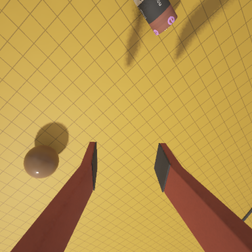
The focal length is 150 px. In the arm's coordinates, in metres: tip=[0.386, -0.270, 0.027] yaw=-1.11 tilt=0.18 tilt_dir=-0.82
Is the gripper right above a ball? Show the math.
Ball: pixel (40, 161)
Going straight down, the gripper lands at: (109, 116)
Gap right in the picture: about -0.073 m
Gap up in the picture: about -0.032 m
Picture right, in the arm's axes = (cos(yaw), sin(yaw)) = (cos(-1.11), sin(-1.11)) = (0.445, -0.896)
Picture up, in the arm's axes = (-sin(yaw), cos(yaw)) = (0.896, 0.445)
Move = gap right * picture right + gap up * picture up = -0.073 * (0.445, -0.896) + (-0.032) * (0.896, 0.445) = (-0.061, 0.051) m
New position = tip + move = (0.386, -0.270) + (-0.061, 0.051) = (0.325, -0.219) m
Length of the move = sqrt((-0.061)^2 + 0.051^2) = 0.080 m
Lined up (within 0.02 m)? 0.080 >= 0.02, so no
